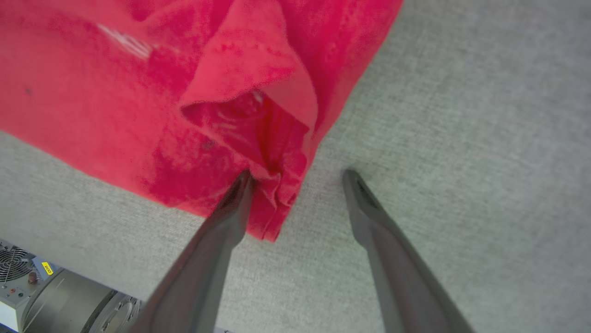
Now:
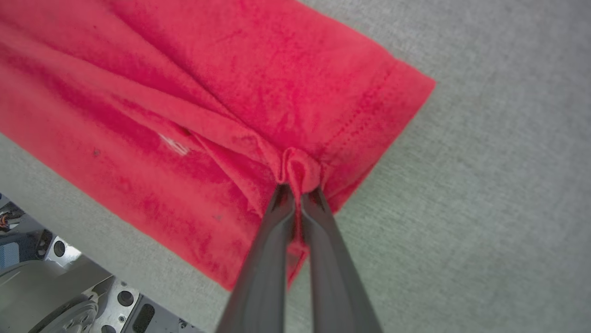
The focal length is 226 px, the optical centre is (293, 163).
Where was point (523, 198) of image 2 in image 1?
[481, 213]
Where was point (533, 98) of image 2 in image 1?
[502, 100]
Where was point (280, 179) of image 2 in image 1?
moved
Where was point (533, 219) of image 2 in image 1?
[492, 232]
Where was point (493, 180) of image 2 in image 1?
[444, 199]
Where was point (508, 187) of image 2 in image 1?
[462, 204]
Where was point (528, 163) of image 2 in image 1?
[490, 178]
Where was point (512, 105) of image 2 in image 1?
[472, 113]
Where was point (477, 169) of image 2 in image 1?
[424, 190]
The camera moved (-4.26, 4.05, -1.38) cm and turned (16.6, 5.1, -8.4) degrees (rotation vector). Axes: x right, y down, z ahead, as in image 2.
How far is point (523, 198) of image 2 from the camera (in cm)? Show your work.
Same point in image 1: (481, 213)
Lens distortion: too large to triangulate
Depth by eye ≈ 9.9 cm
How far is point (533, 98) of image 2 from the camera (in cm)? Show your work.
Same point in image 1: (502, 100)
Lens distortion: too large to triangulate
Depth by eye ≈ 9.6 cm
